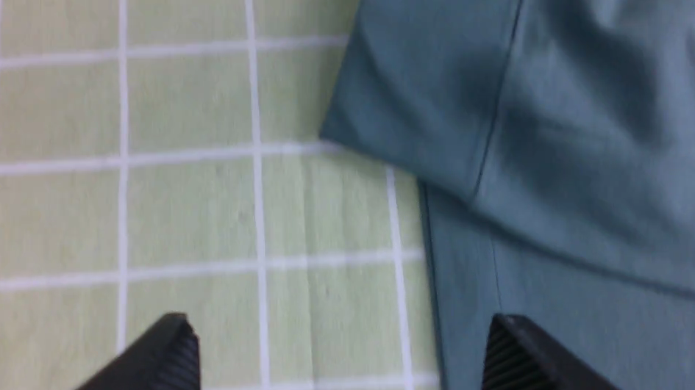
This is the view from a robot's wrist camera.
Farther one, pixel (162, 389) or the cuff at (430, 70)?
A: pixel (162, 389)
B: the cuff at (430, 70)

B

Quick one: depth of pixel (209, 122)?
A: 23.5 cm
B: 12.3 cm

A

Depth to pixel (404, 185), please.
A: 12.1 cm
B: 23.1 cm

B

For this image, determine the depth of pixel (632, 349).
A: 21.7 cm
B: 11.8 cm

A

